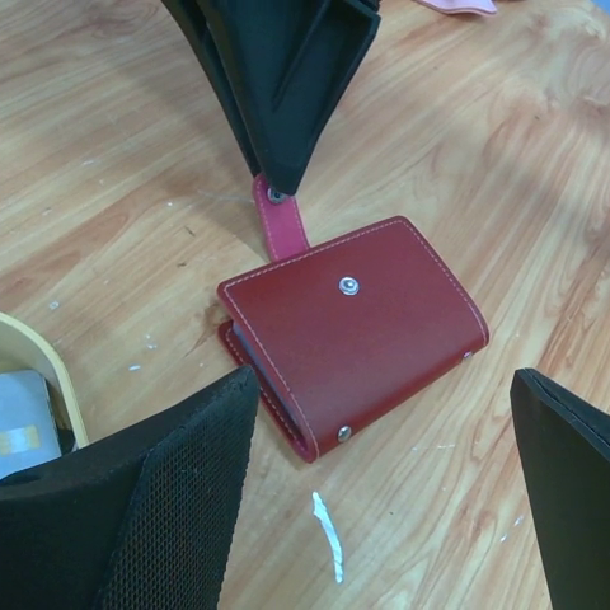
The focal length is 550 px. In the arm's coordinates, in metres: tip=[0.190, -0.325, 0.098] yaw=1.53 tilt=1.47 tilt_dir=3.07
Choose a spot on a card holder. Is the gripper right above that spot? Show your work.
Card holder: at (356, 320)
Spot straight below the gripper: (316, 465)
Gap right in the picture ≈ 0.009 m
Gap up in the picture ≈ 0.059 m
Picture right, in the arm's axes = (cos(yaw), sin(yaw)) = (cos(1.53), sin(1.53)) = (0.041, 0.999)
Picture up, in the arm's axes = (-sin(yaw), cos(yaw)) = (-0.999, 0.041)
Move = gap right · picture right + gap up · picture up = 0.009 · (0.041, 0.999) + 0.059 · (-0.999, 0.041) = (-0.059, 0.011) m
New position = tip + move = (0.190, -0.325) + (-0.059, 0.011) = (0.131, -0.314) m
Length of the move = √((-0.059)² + 0.011²) = 0.060 m
Lined up (within 0.02 m)? 0.060 ≥ 0.02, so no
